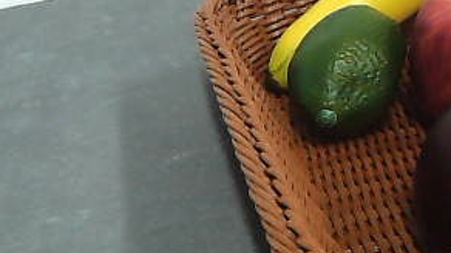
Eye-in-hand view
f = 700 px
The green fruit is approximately fifty-four millimetres in width.
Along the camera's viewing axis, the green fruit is three hundred forty-one millimetres out.
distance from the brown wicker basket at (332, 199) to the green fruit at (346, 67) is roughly sixty-six millimetres
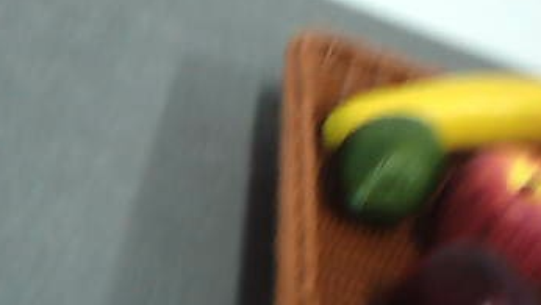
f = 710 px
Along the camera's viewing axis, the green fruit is three hundred seventy-two millimetres out.
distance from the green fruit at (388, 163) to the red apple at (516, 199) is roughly sixty-four millimetres
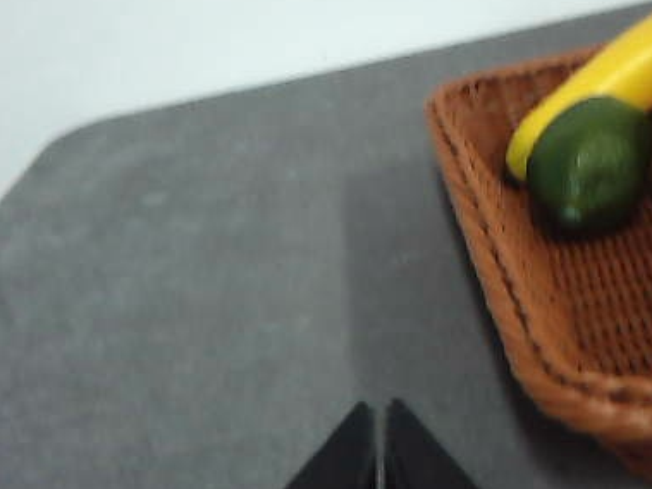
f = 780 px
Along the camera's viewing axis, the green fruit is three hundred forty-nine millimetres out.
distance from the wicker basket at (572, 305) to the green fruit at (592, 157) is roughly sixty-seven millimetres
